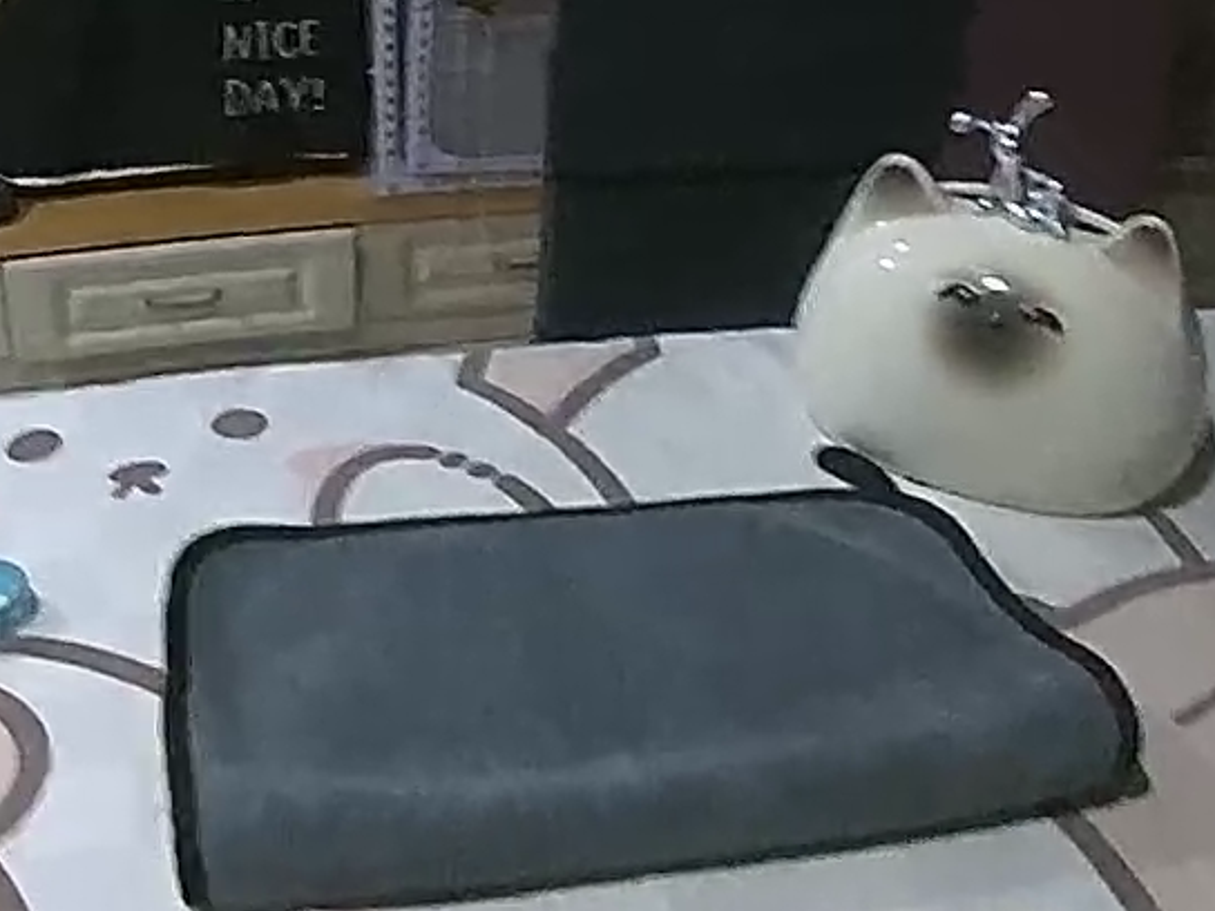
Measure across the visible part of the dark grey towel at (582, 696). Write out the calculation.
True span ≈ 30.1 cm
Endpoints: (168, 728), (1097, 658)
Span in the image = √((1097 - 168)² + (728 - 658)²) = 932 px
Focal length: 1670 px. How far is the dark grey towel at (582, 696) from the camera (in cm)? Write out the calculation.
Depth = focal length × true span / span in the image = 1670 × 30.1 / 932 = 53.9 cm
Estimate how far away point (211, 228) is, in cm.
216.3
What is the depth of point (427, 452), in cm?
68.3
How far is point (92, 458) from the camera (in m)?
0.670
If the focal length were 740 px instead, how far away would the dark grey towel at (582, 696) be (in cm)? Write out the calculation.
Depth = focal length × true span / span in the image = 740 × 30.1 / 932 = 23.9 cm
